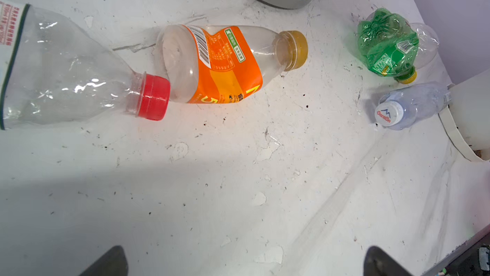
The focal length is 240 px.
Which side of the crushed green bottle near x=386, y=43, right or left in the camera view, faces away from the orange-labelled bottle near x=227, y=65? right
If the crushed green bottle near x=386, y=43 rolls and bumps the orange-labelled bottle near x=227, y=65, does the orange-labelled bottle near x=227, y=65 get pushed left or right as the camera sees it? left
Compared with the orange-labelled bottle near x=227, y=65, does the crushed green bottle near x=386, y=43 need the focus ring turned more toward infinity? yes
